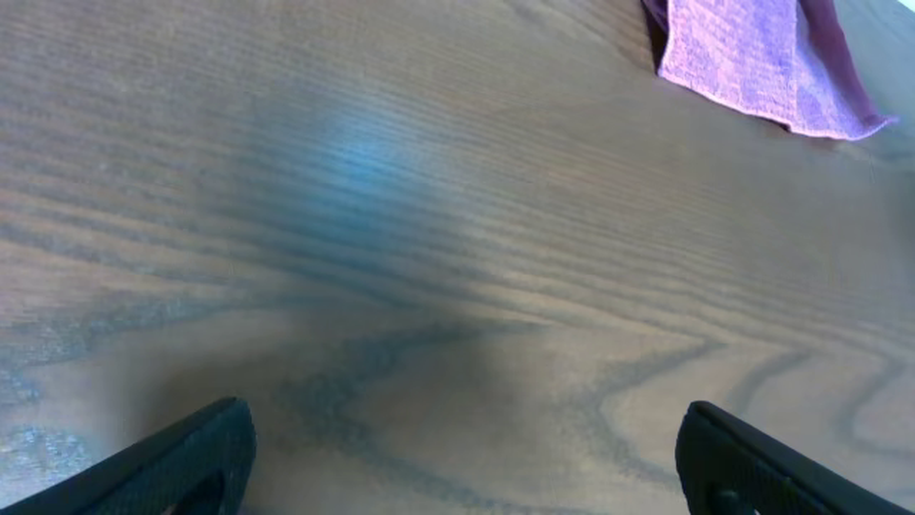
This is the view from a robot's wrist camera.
how far do the fingers have to go forward to get to the cloth at (758, 55)
A) 16 centimetres B) 31 centimetres C) 60 centimetres
B) 31 centimetres
The cloth at (758, 55), relative to the gripper: left side or right side?
A) right B) left
A) right
camera image wise should i go up or down to be aiming at the cloth at (758, 55)
A) down B) up
B) up
